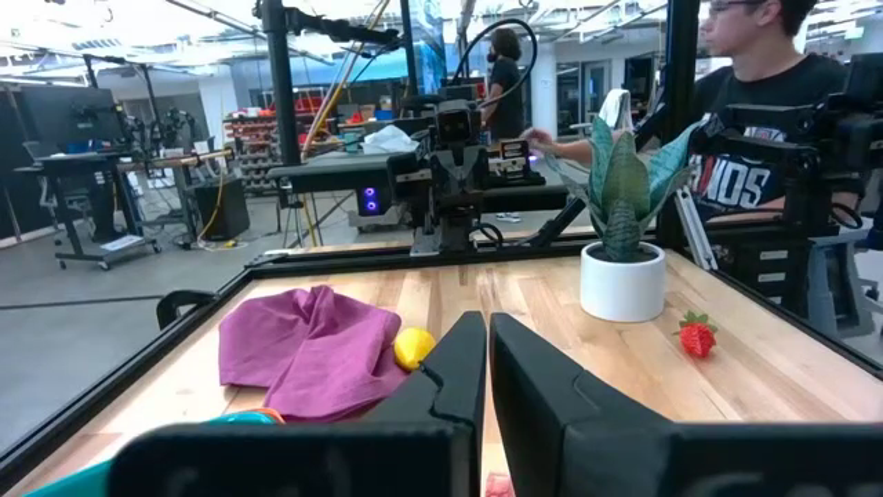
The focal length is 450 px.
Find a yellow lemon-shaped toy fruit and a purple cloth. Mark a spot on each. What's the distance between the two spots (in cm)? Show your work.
Yellow lemon-shaped toy fruit: pixel (415, 343), depth ≈ 42.5 cm
Purple cloth: pixel (305, 338), depth ≈ 50.4 cm
Difference across the image ≈ 13.1 cm
Depth difference = 50.4 − 42.5 = 7.9 cm
Distance = √(difference across the image² + depth difference²) = √(13.1² + 7.9²) = 15.3 cm
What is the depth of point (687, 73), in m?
0.659
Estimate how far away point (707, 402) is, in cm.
37.3
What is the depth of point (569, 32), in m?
4.268
